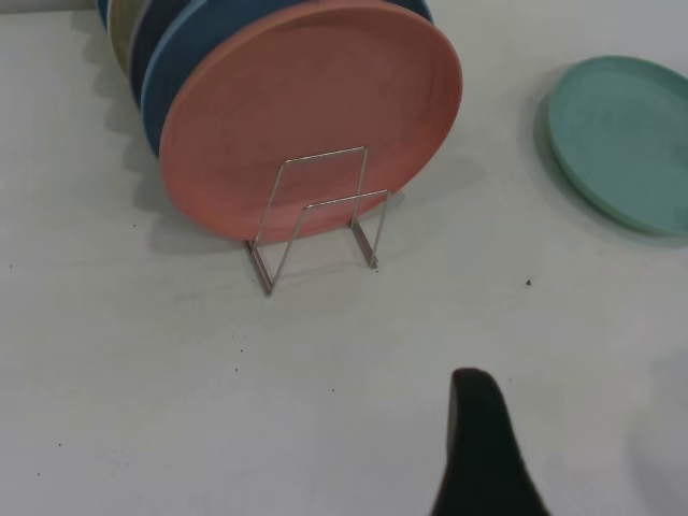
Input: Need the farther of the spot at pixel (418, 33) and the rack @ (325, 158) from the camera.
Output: the rack @ (325, 158)
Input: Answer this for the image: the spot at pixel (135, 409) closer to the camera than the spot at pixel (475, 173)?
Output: yes
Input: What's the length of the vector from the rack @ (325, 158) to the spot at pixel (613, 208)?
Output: 0.258 m
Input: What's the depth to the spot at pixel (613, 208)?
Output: 0.559 m
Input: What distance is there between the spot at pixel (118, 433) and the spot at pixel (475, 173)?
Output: 0.347 m
